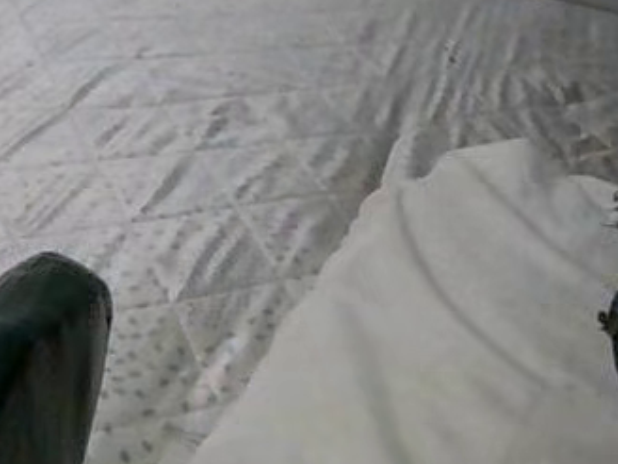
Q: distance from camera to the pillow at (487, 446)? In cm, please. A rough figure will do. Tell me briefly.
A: Measured from the camera, the pillow at (487, 446) is 33 centimetres away.
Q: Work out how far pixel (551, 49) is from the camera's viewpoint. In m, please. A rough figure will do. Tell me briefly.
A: Pixel (551, 49) is at a depth of 1.03 metres.
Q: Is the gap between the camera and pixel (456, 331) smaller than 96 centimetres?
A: yes
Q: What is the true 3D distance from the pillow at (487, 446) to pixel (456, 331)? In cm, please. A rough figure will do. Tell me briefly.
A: A straight line from the pillow at (487, 446) to pixel (456, 331) would be 7 centimetres long.
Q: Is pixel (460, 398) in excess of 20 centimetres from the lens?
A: yes
